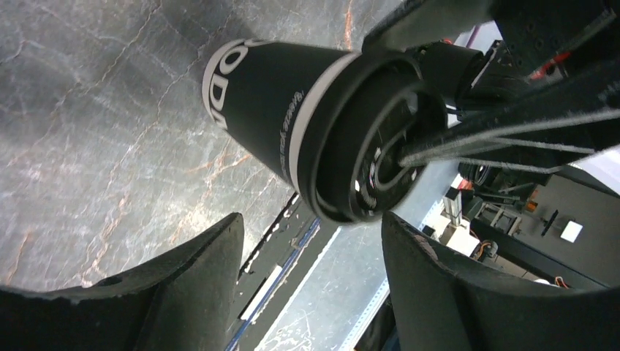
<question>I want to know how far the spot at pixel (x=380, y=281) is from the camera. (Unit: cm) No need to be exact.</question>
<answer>67</answer>
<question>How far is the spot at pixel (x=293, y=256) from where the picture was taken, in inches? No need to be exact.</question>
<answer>14</answer>
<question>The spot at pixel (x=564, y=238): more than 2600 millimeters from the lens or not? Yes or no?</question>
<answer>Yes</answer>
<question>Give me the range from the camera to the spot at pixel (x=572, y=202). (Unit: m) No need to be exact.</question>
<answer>4.14</answer>
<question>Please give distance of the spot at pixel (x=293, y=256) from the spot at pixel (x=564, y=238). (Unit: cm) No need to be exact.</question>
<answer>511</answer>
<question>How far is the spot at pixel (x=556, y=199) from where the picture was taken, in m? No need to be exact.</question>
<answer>4.25</answer>
